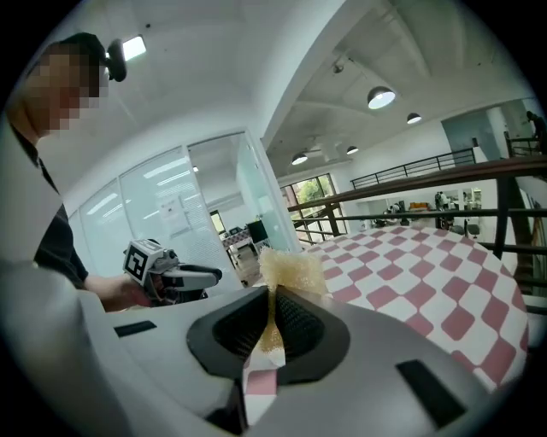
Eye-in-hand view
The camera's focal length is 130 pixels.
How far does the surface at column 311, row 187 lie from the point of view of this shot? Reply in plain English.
Relative to the camera, the surface at column 311, row 187 sits at a depth of 5.33 m.

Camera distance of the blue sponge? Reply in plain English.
No blue sponge in view, so I can't say.

